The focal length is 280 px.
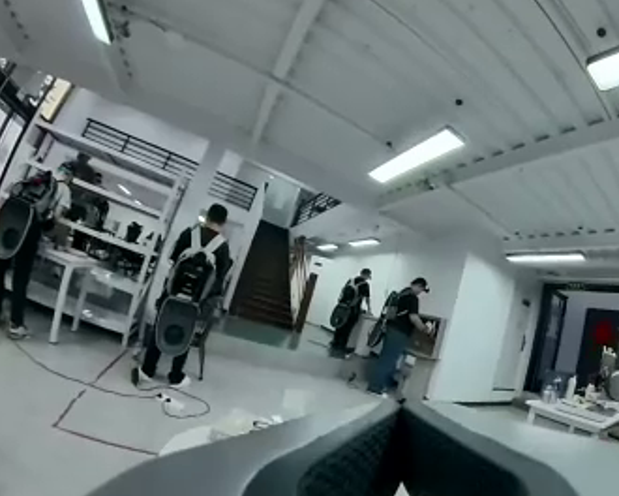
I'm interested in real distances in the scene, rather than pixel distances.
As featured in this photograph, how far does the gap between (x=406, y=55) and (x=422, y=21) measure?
0.323 m

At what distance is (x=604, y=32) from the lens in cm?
77.5

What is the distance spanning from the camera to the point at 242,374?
320.9 centimetres

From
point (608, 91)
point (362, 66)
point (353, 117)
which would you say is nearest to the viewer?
point (608, 91)

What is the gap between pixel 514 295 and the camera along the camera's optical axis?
409.1 centimetres

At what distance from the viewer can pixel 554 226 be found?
288.0cm

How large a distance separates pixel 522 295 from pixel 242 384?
15.862ft

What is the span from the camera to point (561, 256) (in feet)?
8.713

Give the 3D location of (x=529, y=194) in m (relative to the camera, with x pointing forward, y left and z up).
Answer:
(2.538, -2.456, 0.667)

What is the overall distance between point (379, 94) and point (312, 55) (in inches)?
25.97

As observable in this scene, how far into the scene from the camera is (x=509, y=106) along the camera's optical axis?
5.519 feet

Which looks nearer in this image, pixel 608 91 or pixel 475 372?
pixel 608 91

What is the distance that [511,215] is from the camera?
3154 mm

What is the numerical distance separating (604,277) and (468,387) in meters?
3.062

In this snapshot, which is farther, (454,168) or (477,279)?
(477,279)

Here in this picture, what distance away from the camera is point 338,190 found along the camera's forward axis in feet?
13.760

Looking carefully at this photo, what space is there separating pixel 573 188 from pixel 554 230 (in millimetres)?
1187

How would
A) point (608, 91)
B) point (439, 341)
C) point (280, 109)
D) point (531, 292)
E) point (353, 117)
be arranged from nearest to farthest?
point (608, 91) < point (353, 117) < point (280, 109) < point (439, 341) < point (531, 292)

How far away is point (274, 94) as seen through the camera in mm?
2562

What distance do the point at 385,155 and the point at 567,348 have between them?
6.027 metres

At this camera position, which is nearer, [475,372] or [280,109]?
[280,109]

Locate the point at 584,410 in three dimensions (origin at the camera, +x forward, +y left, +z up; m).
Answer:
(1.264, -1.991, -1.267)

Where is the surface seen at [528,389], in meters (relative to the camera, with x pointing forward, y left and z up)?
(3.983, -4.099, -2.835)
